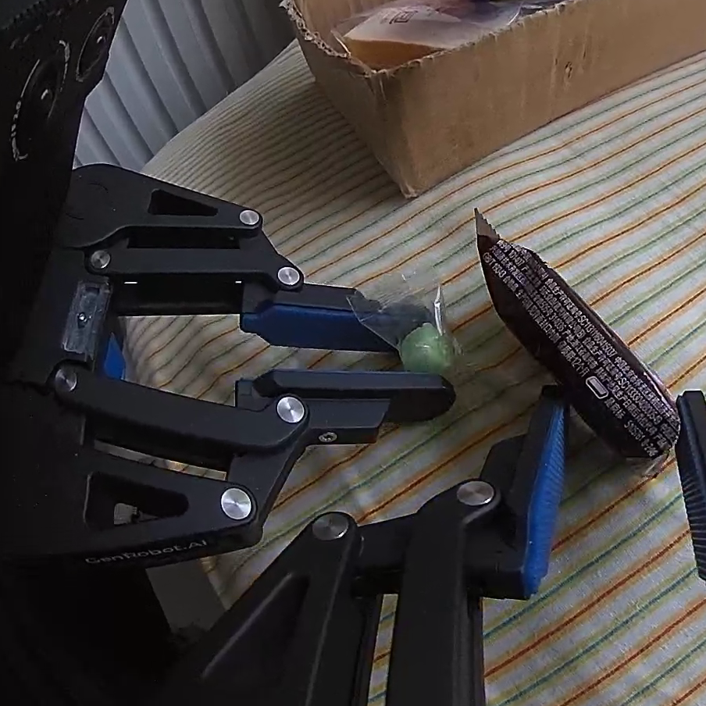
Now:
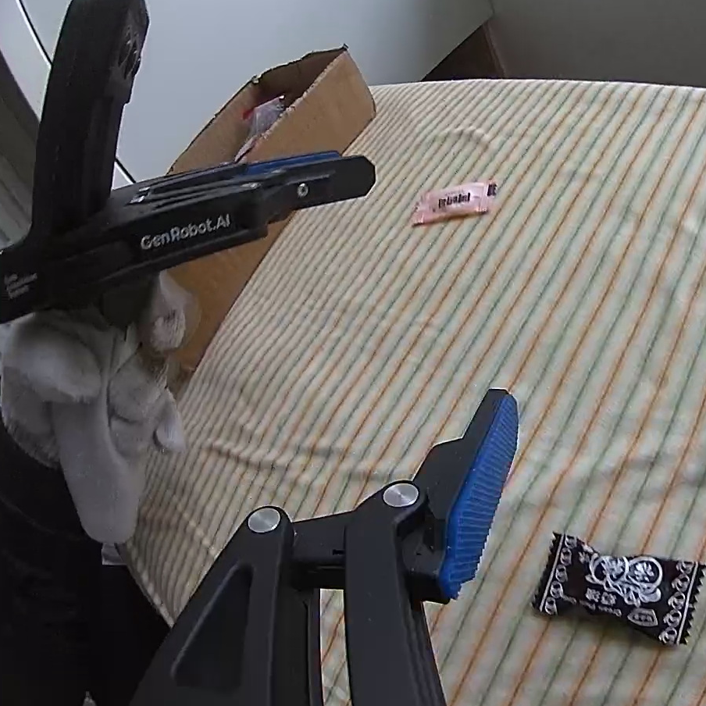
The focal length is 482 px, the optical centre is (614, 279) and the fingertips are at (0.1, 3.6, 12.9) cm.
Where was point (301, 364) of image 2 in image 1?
[669, 299]
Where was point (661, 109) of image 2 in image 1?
out of view
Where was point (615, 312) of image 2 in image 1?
out of view
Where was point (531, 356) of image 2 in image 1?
out of view
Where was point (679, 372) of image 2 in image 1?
out of view
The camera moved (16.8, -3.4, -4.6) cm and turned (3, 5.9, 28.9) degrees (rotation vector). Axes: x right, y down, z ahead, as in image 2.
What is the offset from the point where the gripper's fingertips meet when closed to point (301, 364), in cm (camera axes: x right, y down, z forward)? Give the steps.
Match in image 1: (669, 299)
Lens distortion: too large to triangulate
Depth by eye ≈ 21.1 cm
Right of the camera ≈ -16.5 cm
Down from the camera ≈ 4.5 cm
From the fingertips = (right, down, depth) − fingertips = (-16.5, 4.5, 21.1) − (0.1, 3.6, 12.9) = (-16.6, 0.9, 8.2) cm
Between the fingers? no
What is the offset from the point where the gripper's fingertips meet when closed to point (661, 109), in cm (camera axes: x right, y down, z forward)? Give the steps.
Match in image 1: out of view, so can't triangulate
Depth by eye ≈ 26.8 cm
Right of the camera ≈ 2.8 cm
Down from the camera ≈ -9.9 cm
From the fingertips = (right, down, depth) − fingertips = (2.8, -9.9, 26.8) − (0.1, 3.6, 12.9) = (2.7, -13.5, 13.9) cm
Between the fingers? no
